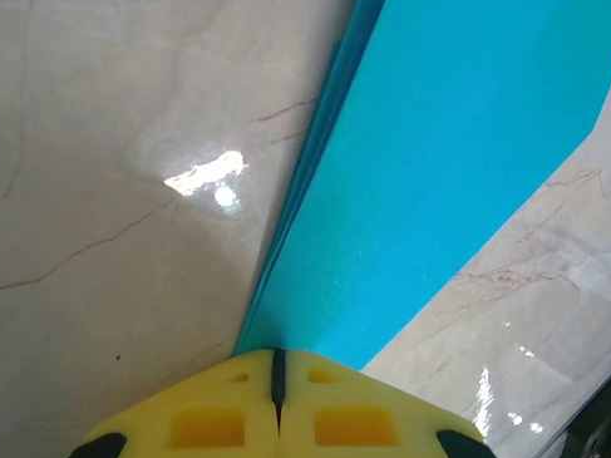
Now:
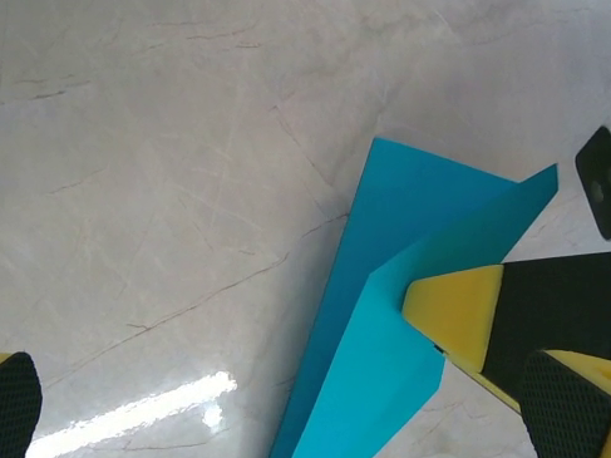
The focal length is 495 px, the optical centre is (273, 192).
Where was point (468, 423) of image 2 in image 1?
[598, 205]
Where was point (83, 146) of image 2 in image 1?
out of view
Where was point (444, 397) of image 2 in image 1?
[580, 162]
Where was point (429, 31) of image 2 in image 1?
out of view
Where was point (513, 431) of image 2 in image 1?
out of view
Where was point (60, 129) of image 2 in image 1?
out of view
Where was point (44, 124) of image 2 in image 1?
out of view
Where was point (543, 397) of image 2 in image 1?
on the gripper
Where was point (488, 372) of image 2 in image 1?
moved
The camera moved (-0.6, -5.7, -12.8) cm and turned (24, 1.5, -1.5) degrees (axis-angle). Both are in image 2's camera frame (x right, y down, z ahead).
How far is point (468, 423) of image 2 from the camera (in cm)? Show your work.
Same point in image 1: (598, 205)
Lens distortion: small
Corrected for the turn = (598, 205) rotated by (-24, -1.5, 1.5) degrees = (611, 436)
Disparity in x = 611 - 468 = 143 px
Pixels from centre = 611 - 273 = 338 px
Depth = (focal length · move right - pixels from centre · move ahead) / disparity = (495 · (-0.6) - 338 · (-12.8)) / 143 = (-297 - (-4326.4)) / 143 = 4029.4 / 143 = 28.2 cm
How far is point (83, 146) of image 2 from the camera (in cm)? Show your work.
Same point in image 1: out of view, so can't triangulate
Depth ≈ 14.9 cm
